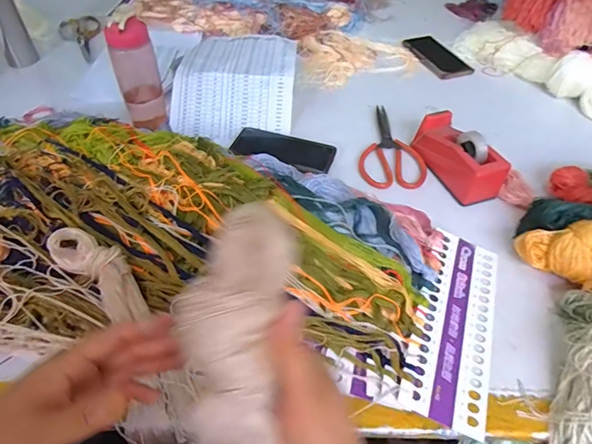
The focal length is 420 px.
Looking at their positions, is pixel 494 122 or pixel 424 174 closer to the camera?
pixel 424 174

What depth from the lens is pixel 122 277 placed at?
48.3cm

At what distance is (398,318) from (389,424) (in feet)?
0.367

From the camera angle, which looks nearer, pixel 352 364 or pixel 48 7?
pixel 352 364

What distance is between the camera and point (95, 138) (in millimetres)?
567

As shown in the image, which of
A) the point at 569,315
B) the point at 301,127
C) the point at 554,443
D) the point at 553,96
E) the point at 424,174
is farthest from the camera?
the point at 553,96

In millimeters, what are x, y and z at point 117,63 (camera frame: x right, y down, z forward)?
(-282, -251, 634)

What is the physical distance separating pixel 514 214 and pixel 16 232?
0.661 m

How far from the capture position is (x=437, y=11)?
40.24 inches

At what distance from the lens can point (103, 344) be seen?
30.8 cm

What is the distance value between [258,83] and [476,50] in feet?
1.623

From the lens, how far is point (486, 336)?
1.626 ft

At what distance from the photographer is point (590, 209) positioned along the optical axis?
20.73 inches

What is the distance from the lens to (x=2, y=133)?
0.627m

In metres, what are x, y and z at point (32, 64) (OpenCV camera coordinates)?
(-0.562, -0.336, 0.848)

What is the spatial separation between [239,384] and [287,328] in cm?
4.5

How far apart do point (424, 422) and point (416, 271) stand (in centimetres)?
17.0

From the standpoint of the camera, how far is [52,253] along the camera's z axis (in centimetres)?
48.5

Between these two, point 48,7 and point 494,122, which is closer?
point 494,122

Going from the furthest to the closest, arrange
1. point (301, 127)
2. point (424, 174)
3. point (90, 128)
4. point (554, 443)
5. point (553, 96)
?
point (553, 96) → point (301, 127) → point (424, 174) → point (90, 128) → point (554, 443)

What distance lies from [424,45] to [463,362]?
2.350 ft

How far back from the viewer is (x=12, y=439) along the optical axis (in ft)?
0.858

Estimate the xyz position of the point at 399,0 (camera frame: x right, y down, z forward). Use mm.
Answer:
(272, -581, 1086)
